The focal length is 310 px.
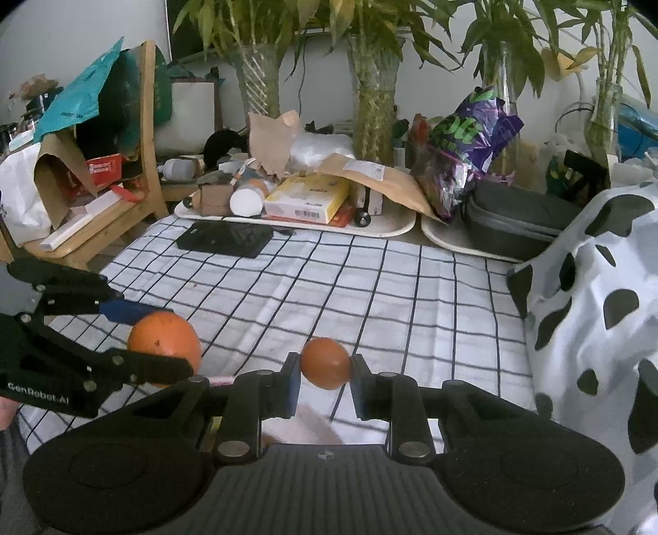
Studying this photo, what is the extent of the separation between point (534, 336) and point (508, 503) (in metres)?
0.281

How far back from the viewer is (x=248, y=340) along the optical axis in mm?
294

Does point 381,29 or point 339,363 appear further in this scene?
point 381,29

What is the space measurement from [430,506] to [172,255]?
0.463m

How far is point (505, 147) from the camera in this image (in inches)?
15.06

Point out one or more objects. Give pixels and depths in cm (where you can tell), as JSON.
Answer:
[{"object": "small orange fruit", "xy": [324, 362], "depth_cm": 13.9}, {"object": "black phone", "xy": [225, 240], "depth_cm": 42.5}, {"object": "cow-print cloth", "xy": [596, 312]}, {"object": "wooden chair", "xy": [123, 205], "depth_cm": 71.3}, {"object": "grey case", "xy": [518, 217], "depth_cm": 31.6}]

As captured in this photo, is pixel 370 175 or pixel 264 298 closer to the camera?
pixel 264 298

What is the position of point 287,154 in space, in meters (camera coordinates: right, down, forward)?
(-0.067, -0.231, 0.505)

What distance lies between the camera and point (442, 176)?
1.312ft

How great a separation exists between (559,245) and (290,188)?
402 millimetres

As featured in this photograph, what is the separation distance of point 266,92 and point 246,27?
159mm

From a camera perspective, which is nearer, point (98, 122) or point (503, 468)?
point (503, 468)

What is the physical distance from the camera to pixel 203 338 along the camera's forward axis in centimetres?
29.7

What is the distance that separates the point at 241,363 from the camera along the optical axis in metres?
0.274

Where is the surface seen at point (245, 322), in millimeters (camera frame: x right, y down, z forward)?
(-84, 37, 315)

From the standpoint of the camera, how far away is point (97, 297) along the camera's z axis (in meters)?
0.173

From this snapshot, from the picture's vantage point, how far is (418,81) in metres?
0.785

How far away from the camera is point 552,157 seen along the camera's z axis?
1.253 feet
